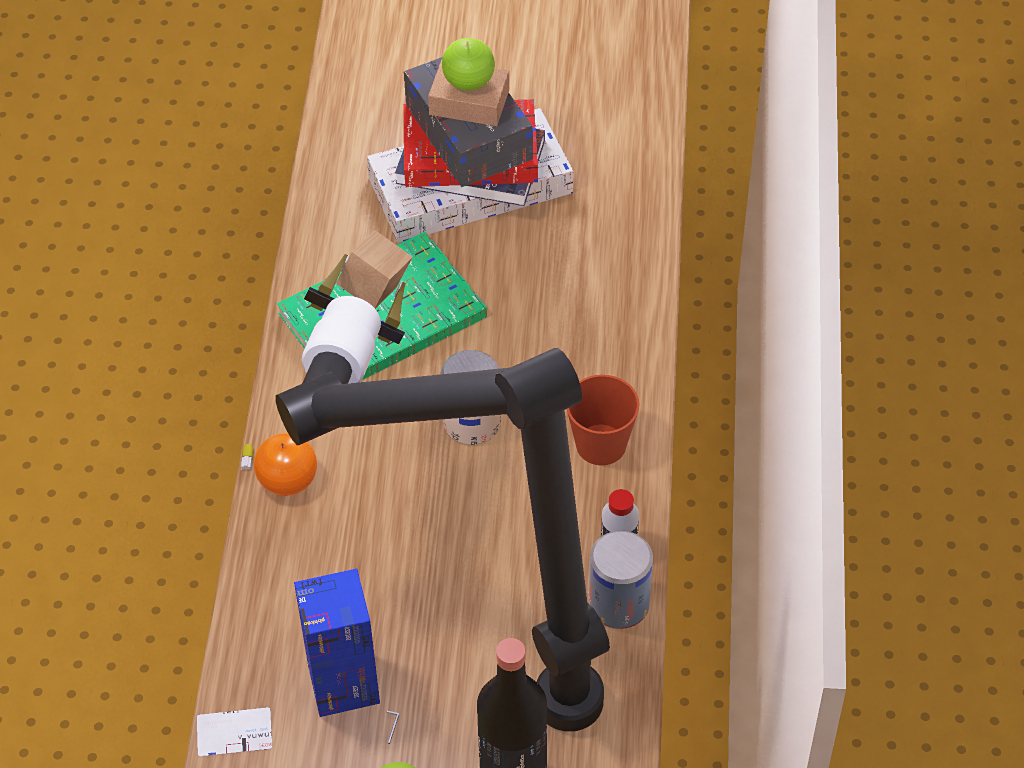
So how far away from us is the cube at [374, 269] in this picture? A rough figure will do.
About 2.6 m.
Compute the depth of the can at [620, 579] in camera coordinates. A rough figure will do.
About 2.6 m.
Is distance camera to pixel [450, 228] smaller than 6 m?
Yes.
